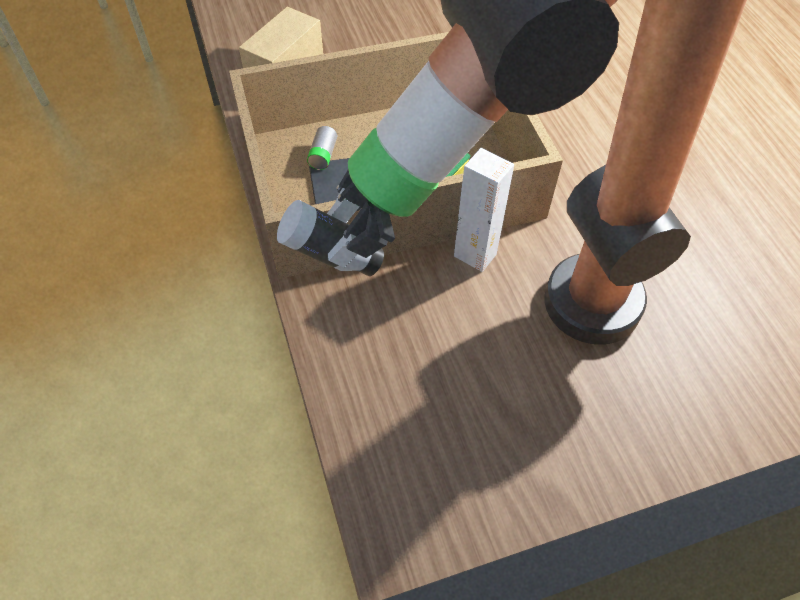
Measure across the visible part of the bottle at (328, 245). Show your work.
True size ~ 4.0 cm
Edges: (322, 261), (340, 221)
Size in pixels = sqrt((340 - 322)**2 + (261 - 221)**2) = 44 px
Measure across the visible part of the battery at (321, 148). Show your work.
True size ~ 6.9 cm
Edges: (315, 168), (329, 127)
Size in pixels = sqrt((329 - 315)**2 + (168 - 127)**2) = 43 px
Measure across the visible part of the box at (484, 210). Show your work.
True size ~ 5.5 cm
Edges: (460, 206), (503, 214)
Size in pixels = sqrt((503 - 460)**2 + (214 - 206)**2) = 44 px
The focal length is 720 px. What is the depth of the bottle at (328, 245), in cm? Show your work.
Depth = focal length * true size / size in pixels = 720 * 4.0 / 44 = 65.5 cm
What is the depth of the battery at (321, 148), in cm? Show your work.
Depth = focal length * true size / size in pixels = 720 * 6.9 / 43 = 115.5 cm
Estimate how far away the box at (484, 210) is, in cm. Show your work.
Depth = focal length * true size / size in pixels = 720 * 5.5 / 44 = 90.0 cm
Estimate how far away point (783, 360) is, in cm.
92.6
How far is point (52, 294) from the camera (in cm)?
197.4
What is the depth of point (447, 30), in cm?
129.7
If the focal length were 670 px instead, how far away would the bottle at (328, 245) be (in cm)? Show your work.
Depth = focal length * true size / size in pixels = 670 * 4.0 / 44 = 60.9 cm
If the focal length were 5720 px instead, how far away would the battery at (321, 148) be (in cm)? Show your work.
Depth = focal length * true size / size in pixels = 5720 * 6.9 / 43 = 917.9 cm
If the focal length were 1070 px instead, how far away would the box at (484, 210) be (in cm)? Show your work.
Depth = focal length * true size / size in pixels = 1070 * 5.5 / 44 = 133.8 cm
